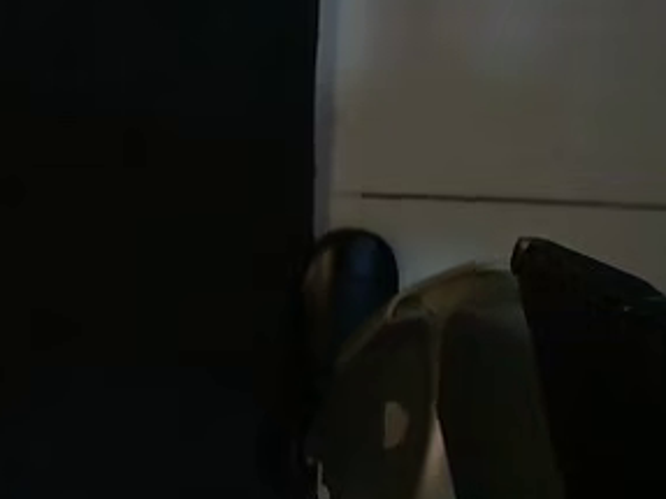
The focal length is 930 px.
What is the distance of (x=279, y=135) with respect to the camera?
0.601 metres

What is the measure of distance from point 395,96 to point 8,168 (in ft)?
0.830

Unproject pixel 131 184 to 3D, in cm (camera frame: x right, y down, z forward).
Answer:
(-12.8, -4.2, 59.1)

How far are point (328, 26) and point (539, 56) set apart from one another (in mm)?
135

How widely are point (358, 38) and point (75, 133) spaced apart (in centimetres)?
19.0

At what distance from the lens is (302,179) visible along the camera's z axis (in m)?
0.608

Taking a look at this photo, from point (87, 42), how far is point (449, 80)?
9.11 inches

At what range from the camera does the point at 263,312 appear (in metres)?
0.619

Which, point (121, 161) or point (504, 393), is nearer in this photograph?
point (504, 393)

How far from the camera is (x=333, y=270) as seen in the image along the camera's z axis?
0.610m

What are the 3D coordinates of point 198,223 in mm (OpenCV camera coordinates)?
(-86, -17, 603)

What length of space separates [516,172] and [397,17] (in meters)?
0.126

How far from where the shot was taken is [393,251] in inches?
24.55

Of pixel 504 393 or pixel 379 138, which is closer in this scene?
pixel 504 393

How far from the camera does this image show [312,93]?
599 mm

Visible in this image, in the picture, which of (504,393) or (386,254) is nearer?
(504,393)

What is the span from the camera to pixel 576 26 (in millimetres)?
612

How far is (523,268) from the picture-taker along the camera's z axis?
11.5 centimetres

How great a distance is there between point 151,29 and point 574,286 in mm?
512

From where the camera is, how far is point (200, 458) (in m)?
0.625

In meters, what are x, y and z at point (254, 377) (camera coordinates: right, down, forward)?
(-0.051, 0.083, 0.623)
